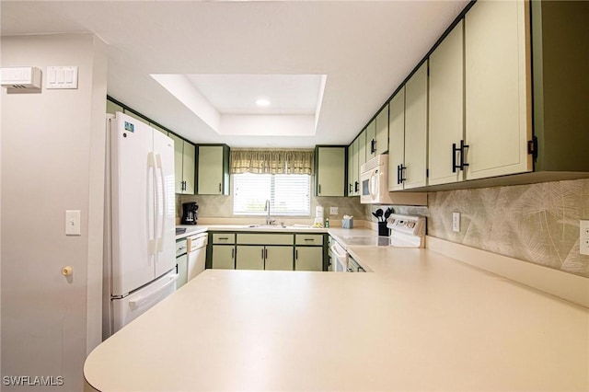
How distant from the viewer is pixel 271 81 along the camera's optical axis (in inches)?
99.3

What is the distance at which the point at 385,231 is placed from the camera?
2920 millimetres

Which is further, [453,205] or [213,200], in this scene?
[213,200]

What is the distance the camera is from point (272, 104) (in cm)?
313

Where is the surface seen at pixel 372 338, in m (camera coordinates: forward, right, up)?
(0.66, 0.20, -0.36)

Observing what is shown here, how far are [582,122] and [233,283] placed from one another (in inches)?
53.2

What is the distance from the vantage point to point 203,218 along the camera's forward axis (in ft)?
13.7

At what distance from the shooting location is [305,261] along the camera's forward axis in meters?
3.53

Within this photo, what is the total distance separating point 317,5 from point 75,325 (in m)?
1.98

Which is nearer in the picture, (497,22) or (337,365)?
(337,365)

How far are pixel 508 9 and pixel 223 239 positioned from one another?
3.43m

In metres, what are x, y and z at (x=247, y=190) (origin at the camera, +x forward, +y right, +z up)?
(4.26, -0.78, 0.08)

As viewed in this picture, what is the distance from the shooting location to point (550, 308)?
885mm

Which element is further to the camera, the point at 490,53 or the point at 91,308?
the point at 91,308

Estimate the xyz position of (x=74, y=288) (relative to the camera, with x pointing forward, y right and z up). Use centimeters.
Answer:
(136, -115, -48)

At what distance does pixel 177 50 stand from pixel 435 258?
2068 millimetres

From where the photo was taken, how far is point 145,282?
1686mm

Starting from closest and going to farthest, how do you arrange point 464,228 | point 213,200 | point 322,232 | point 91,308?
point 91,308 → point 464,228 → point 322,232 → point 213,200

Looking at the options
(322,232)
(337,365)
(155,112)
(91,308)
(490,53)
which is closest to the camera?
(337,365)

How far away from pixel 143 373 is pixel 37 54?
1.81 m

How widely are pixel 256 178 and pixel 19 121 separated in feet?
9.82

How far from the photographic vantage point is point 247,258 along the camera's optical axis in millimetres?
3545

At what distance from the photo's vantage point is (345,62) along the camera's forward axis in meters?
1.63
